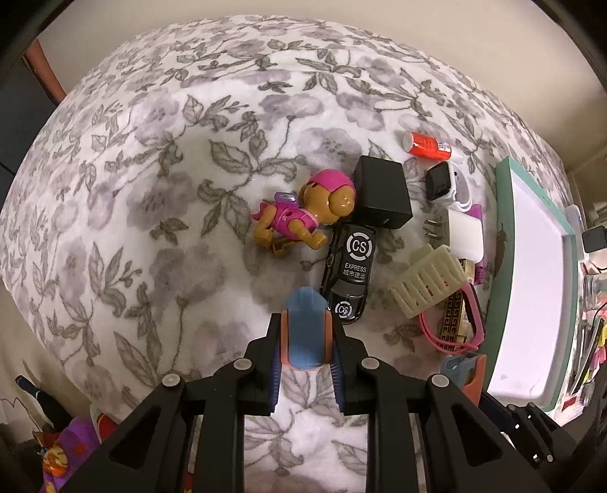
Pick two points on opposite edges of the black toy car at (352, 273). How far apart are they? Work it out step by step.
True size ≈ 3.1 cm
Opposite edges: (324, 269), (370, 277)
Size in pixels = √((370 - 324)² + (277 - 269)²) = 47 px
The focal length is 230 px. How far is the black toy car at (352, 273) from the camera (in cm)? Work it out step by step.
Depth = focal length × true size / size in pixels = 230 × 3.1 / 47 = 15.2 cm
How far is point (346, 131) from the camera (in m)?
0.20
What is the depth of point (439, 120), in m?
0.22
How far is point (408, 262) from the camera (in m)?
0.18
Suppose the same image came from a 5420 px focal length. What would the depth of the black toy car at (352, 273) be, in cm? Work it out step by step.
Depth = focal length × true size / size in pixels = 5420 × 3.1 / 47 = 357.5 cm
